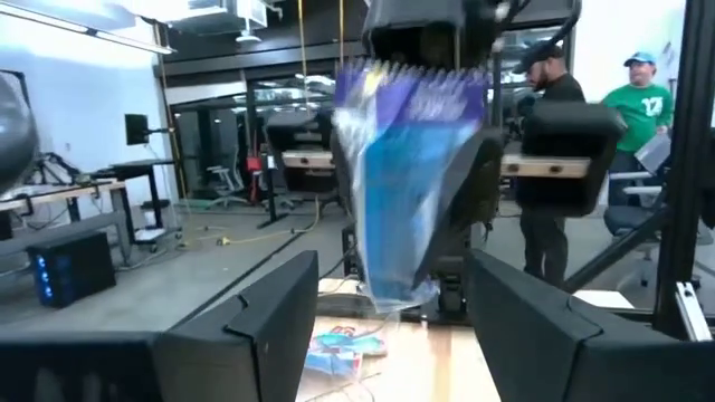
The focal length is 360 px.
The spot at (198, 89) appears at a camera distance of 5300 millimetres.
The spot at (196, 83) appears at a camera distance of 5285 millimetres.
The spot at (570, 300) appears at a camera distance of 71 millimetres.
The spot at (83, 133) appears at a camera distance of 4335 millimetres.
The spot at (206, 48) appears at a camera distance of 5159 millimetres.
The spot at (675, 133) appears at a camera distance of 568 millimetres.
